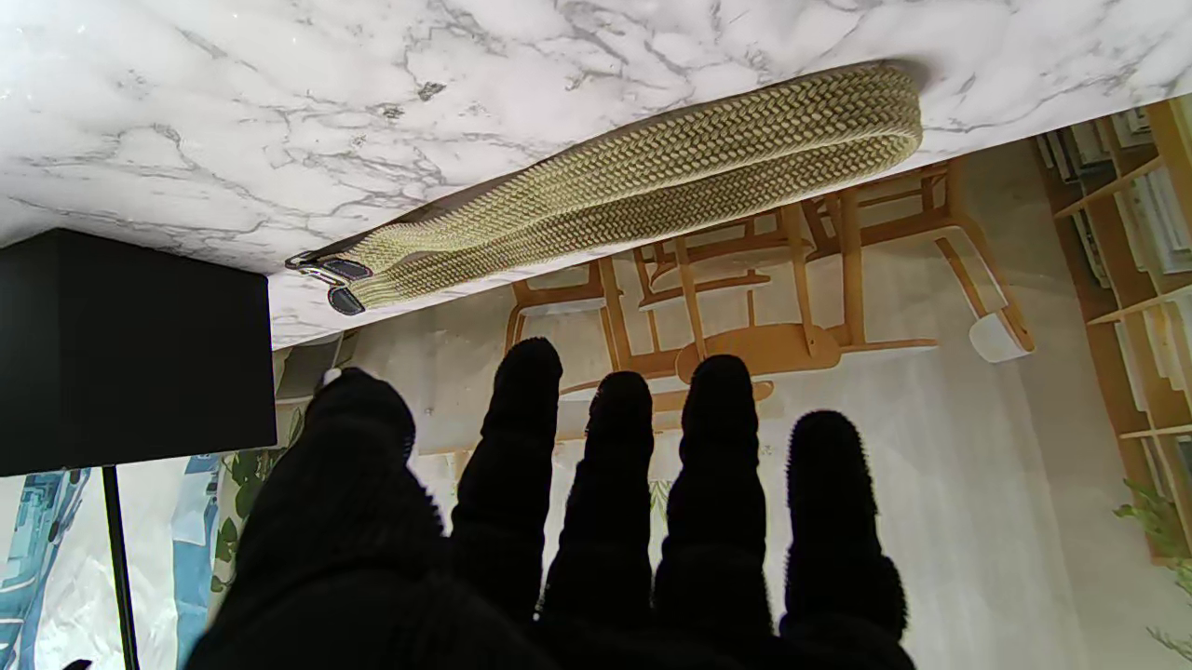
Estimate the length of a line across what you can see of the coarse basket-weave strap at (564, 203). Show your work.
Physical size ≈ 40.4 cm
Edges: (316, 273), (917, 106)
Size in the image = √((917 - 316)² + (273 - 106)²) = 624 px
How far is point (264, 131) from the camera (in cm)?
23.5
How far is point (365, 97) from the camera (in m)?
0.220
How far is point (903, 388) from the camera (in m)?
0.530
